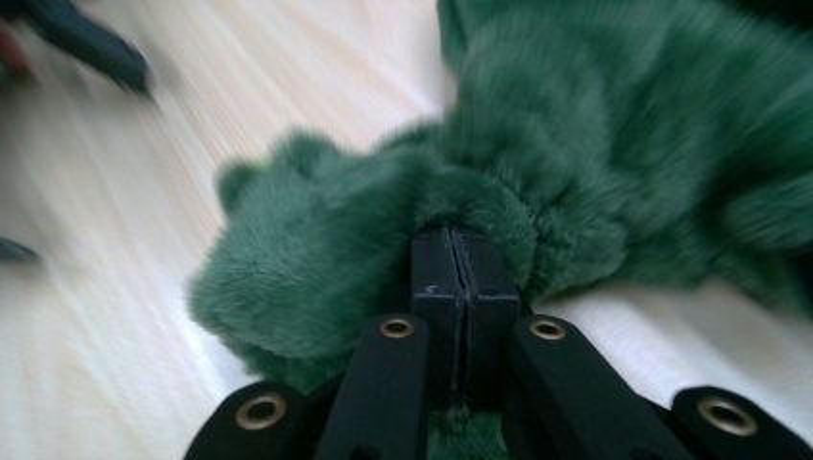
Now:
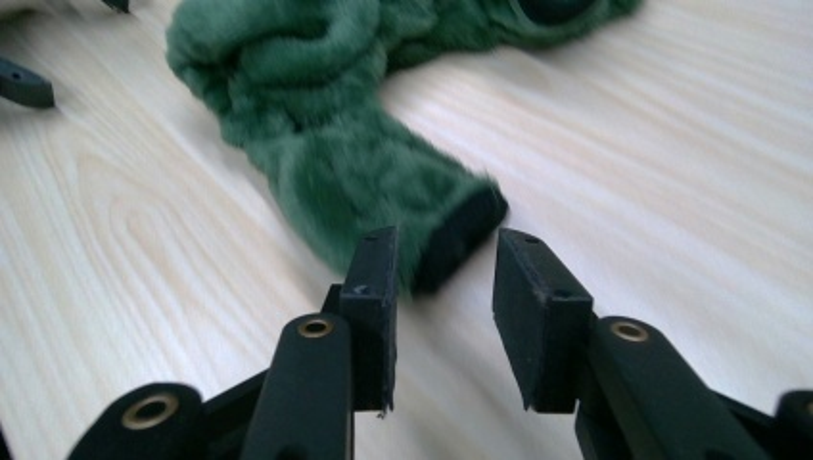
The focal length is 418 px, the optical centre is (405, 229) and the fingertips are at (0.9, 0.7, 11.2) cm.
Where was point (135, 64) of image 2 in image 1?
[150, 196]
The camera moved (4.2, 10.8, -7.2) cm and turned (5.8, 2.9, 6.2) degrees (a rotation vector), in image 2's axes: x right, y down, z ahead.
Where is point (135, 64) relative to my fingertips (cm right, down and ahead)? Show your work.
In image 1: (150, 196)
Lens distortion: small
Corrected for the turn = (150, 196) rotated by (-5.8, -2.9, -6.2) degrees = (120, 268)
Shift in y = 268 - 64 = 204 px
Pixels from centre = 268 - 229 = 39 px
Depth = (focal length · move down - pixels from centre · move ahead) / shift = (418 · 10.8 - 39 · (-7.2)) / 204 = (4514.4 - (-280.8)) / 204 = 4795.2 / 204 = 23.5 cm
Right of the camera ≈ -15.4 cm
Down from the camera ≈ -9.4 cm
Offset = (right, down, depth) - fingertips = (-15.4, -9.4, 23.5) - (0.9, 0.7, 11.2) = (-16.3, -10.1, 12.3) cm
Between the fingers? no
